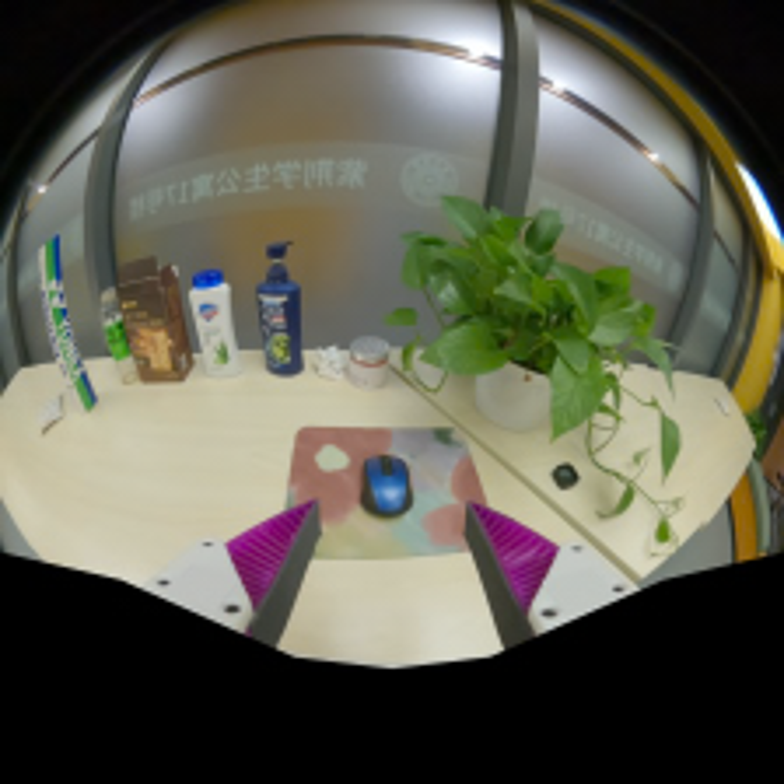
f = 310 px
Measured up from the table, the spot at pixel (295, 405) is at 0 inches.
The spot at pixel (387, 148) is 17 inches above the table.
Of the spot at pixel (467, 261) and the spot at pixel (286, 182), the spot at pixel (467, 261) is lower.
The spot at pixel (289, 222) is 10 inches above the table.
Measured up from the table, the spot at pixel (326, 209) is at 11 inches.
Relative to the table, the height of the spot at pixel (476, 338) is 7 inches.
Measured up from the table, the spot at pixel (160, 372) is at 1 inch.
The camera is 13 inches above the table.
